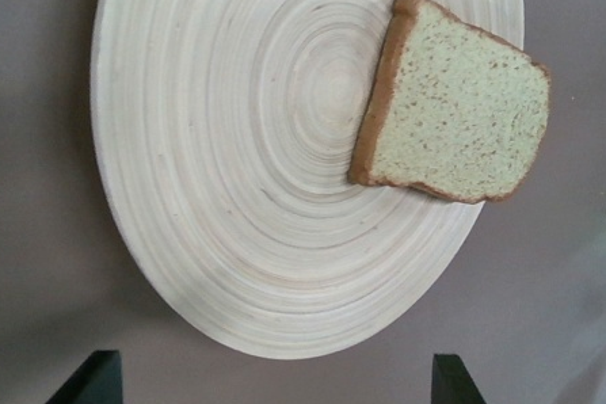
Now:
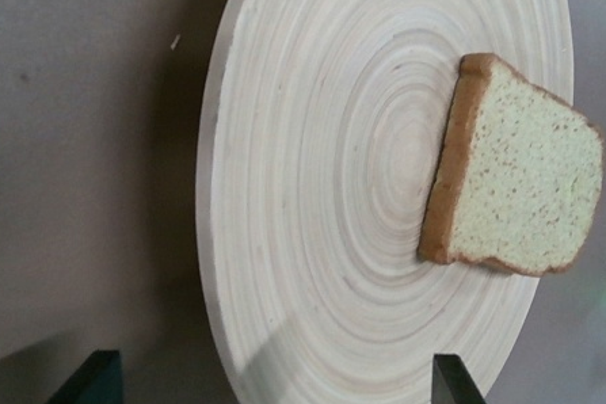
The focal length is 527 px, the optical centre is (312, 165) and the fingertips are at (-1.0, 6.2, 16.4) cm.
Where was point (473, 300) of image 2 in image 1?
[410, 221]
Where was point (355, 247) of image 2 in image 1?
[276, 165]
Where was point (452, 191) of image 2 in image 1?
[376, 121]
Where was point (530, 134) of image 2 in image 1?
[464, 71]
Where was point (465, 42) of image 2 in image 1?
out of view
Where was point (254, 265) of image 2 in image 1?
[154, 168]
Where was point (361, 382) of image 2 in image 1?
[278, 278]
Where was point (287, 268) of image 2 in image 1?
[195, 176]
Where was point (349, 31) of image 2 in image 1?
out of view
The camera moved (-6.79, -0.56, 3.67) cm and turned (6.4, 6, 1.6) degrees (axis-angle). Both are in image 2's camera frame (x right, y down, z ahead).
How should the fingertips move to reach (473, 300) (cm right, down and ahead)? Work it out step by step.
Match in image 1: (410, 221)
Lens distortion: small
With the camera's turn undone = (410, 221) rotated by (-6.4, -6, -1.6) degrees = (357, 278)
Shift in x = 357 - 473 = -116 px
Pixels from centre = 357 - 312 = 45 px
Depth = (focal length · move right - pixels from centre · move ahead) / shift = (527 · (-6.79) - 45 · 3.67) / (-116) = (-3578.33 - 165.15) / (-116) = -3743.48 / (-116) = 32.3 cm
Right of the camera = (x - centre x) · depth / focal length = (473 - 312) · 32.3 / 527 = 9.9 cm
Down from the camera = (y - centre y) · depth / focal length = (300 - 165) · 32.3 / 527 = 8.3 cm
Offset = (right, down, depth) - fingertips = (9.9, 8.3, 32.3) - (-1.0, 6.2, 16.4) = (10.9, 2.1, 15.9) cm
Would the fingertips close on that exact spot? no
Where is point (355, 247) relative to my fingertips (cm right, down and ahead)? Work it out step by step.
Match in image 1: (276, 165)
Lens distortion: small
With the camera's turn undone = (276, 165) rotated by (-6.4, -6, -1.6) degrees = (220, 226)
Shift in x = 220 - 355 = -135 px
Pixels from centre = 220 - 312 = -92 px
Depth = (focal length · move right - pixels from centre · move ahead) / shift = (527 · (-6.79) - (-92) · 3.67) / (-135) = (-3578.33 - (-337.64)) / (-135) = -3240.69 / (-135) = 24.0 cm
Right of the camera = (x - centre x) · depth / focal length = (355 - 312) · 24.0 / 527 = 2.0 cm
Down from the camera = (y - centre y) · depth / focal length = (247 - 165) · 24.0 / 527 = 3.7 cm
Offset = (right, down, depth) - fingertips = (2.0, 3.7, 24.0) - (-1.0, 6.2, 16.4) = (3.0, -2.5, 7.6) cm
Would the fingertips close on that exact spot? no
